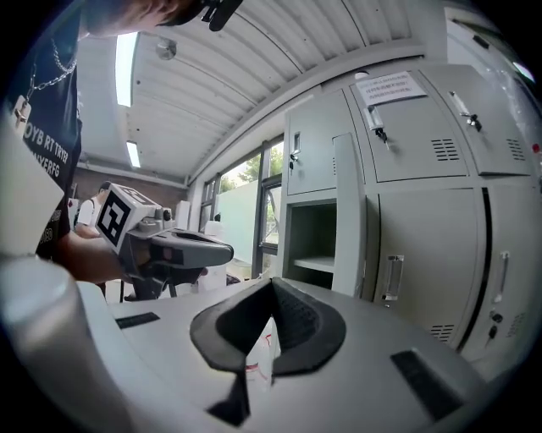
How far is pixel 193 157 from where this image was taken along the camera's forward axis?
2.778 meters

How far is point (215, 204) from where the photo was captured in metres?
2.846

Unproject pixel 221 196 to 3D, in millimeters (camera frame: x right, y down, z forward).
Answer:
(-1139, -421, 2739)

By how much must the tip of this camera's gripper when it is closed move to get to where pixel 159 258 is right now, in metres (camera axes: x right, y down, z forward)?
(-0.142, 0.004, 0.025)

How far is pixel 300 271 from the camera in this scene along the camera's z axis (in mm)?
499

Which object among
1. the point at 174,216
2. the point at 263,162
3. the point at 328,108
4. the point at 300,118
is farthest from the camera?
the point at 174,216

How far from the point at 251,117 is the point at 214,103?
582 mm

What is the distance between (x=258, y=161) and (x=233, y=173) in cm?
83.6

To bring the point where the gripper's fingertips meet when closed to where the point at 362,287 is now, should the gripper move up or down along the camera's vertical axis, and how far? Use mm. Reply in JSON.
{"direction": "down", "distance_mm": 130}

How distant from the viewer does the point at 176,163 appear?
298.4 centimetres

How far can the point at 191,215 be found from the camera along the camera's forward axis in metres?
3.338

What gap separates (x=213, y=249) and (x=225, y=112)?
7.176ft

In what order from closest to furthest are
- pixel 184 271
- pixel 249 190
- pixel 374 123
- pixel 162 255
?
pixel 162 255
pixel 184 271
pixel 374 123
pixel 249 190

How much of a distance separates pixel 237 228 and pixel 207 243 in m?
2.023

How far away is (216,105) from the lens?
138.8 centimetres

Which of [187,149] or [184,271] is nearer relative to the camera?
[184,271]

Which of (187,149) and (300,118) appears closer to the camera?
(300,118)

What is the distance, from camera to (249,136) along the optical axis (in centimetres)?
169.1

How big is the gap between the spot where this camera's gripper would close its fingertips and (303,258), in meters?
0.442

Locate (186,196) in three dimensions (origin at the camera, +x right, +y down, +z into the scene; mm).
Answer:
(-3065, -673, 4064)

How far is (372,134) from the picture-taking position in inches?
10.91

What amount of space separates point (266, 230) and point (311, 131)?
136.9 centimetres

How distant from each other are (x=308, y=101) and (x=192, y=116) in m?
2.052

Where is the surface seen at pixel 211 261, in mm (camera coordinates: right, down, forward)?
(-82, 63, 157)

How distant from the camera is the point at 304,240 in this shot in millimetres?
538

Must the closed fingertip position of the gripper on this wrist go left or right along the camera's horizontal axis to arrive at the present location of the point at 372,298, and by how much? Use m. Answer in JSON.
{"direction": "right", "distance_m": 0.252}

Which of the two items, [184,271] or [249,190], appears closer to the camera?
[184,271]
